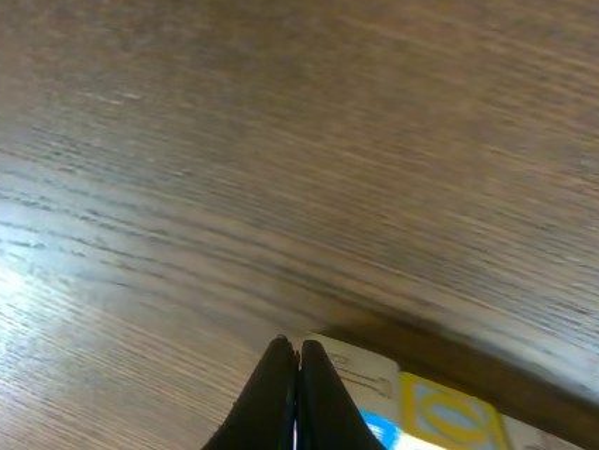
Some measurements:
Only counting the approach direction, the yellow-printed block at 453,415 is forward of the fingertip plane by 2.1 centimetres.
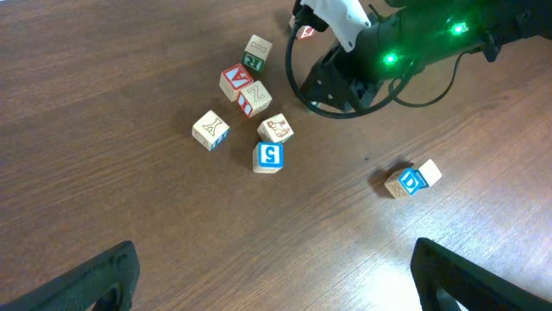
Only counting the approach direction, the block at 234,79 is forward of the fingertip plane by 27.9 centimetres.
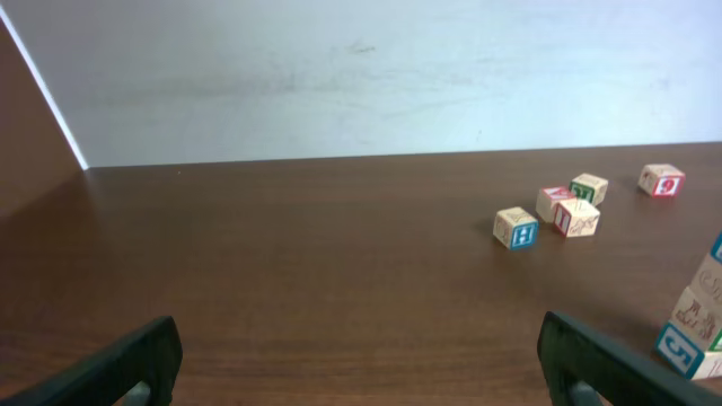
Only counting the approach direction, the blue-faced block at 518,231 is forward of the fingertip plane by 25.3 centimetres.
